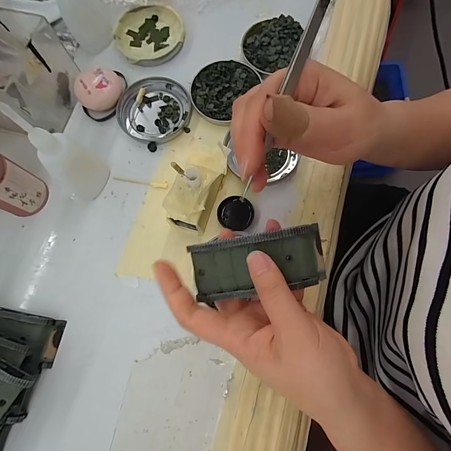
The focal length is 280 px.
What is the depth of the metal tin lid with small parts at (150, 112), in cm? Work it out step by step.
Edge pixels: (116, 110), (191, 110)
Real span ~ 8.3 cm
Span in pixels = 191 - 116 = 75 px
Depth = focal length * real span / span in pixels = 280 * 8.3 / 75 = 31.0 cm
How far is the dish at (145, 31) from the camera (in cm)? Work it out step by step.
Edge pixels: (113, 35), (185, 35)
Real span ~ 8.4 cm
Span in pixels = 185 - 113 = 72 px
Depth = focal length * real span / span in pixels = 280 * 8.4 / 72 = 32.7 cm
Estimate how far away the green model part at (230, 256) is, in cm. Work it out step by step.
Edge pixels: (194, 276), (322, 251)
Real span ~ 9.4 cm
Span in pixels = sqrt((322 - 194)**2 + (276 - 251)**2) = 130 px
Depth = focal length * real span / span in pixels = 280 * 9.4 / 130 = 20.2 cm
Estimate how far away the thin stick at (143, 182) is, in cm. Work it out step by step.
Edge pixels: (113, 179), (167, 186)
Real span ~ 5.7 cm
Span in pixels = sqrt((167 - 113)**2 + (186 - 179)**2) = 54 px
Depth = focal length * real span / span in pixels = 280 * 5.7 / 54 = 29.6 cm
